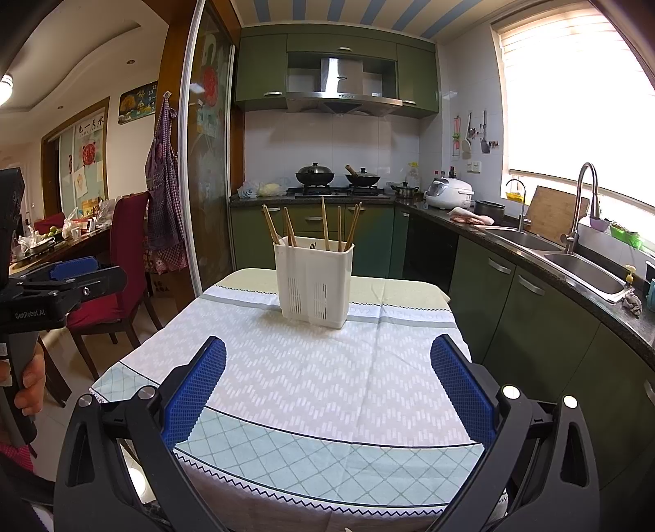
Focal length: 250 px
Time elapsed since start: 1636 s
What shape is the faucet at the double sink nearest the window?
It is a tall, curved arch, like an upside-down U.
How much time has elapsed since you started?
1636 s
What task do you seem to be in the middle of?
I seem to be handling or sorting the sticks in the white holder on the table.
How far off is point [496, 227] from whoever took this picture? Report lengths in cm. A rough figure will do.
106
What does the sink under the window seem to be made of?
Stainless steel
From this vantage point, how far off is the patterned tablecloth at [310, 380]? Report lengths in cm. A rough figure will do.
35
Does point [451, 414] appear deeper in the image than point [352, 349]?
no
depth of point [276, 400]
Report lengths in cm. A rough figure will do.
31
